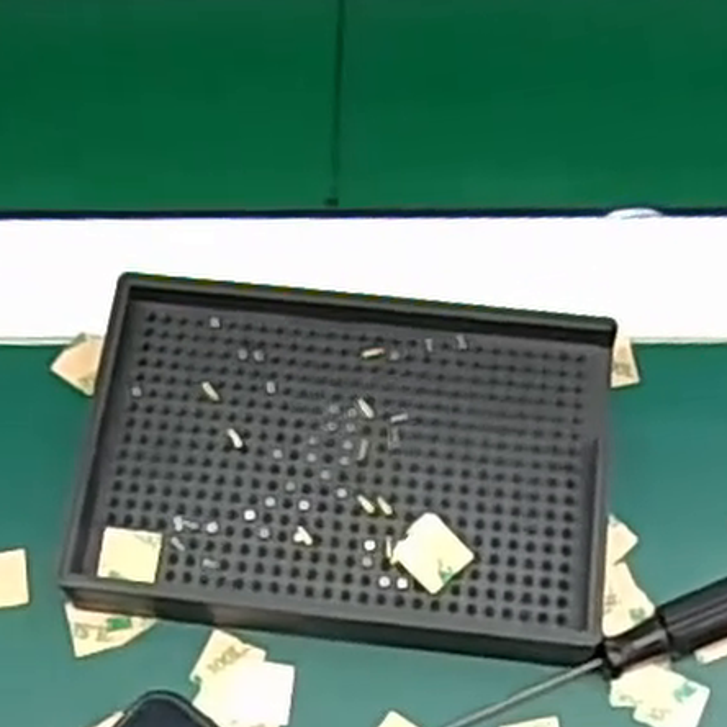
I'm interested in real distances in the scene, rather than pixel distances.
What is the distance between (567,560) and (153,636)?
0.11 meters

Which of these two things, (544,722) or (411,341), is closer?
(544,722)

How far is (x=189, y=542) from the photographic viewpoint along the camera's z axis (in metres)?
0.33

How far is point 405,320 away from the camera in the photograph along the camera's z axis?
1.147 ft

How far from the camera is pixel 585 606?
315mm

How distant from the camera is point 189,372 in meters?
0.35

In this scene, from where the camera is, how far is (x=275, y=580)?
322 mm

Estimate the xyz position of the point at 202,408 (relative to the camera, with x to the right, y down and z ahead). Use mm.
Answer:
(-44, 12, 341)

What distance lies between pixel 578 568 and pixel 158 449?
0.12m

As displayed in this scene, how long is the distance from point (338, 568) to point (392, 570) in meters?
0.01

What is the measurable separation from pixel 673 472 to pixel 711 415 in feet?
0.07

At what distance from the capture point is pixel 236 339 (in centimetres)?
34.9

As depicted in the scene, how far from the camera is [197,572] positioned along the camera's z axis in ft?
1.06

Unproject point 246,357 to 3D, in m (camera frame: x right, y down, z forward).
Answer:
(-0.032, -0.001, 0.347)

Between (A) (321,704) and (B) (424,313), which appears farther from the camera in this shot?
(B) (424,313)

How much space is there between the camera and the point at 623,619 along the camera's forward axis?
326 mm

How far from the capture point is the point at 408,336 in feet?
1.14

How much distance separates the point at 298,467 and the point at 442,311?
59mm

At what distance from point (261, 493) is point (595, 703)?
4.00 inches

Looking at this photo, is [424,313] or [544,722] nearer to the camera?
[544,722]

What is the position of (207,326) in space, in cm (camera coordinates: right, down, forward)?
(-4.3, -1.0, 35.1)
